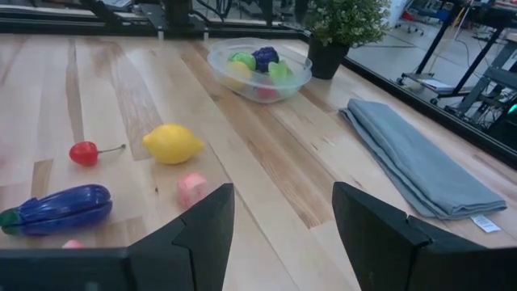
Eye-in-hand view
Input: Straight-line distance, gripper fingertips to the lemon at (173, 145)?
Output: Approx. 189 mm
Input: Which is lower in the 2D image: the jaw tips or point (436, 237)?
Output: Point (436, 237)
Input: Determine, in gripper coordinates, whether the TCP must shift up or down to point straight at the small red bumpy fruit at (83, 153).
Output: Down
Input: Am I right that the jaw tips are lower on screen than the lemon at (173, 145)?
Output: Yes
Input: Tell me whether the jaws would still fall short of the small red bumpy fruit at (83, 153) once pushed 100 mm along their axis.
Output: Yes
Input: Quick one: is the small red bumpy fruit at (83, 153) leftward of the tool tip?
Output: Yes
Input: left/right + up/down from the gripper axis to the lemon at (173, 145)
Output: Left: 99 mm, down: 37 mm
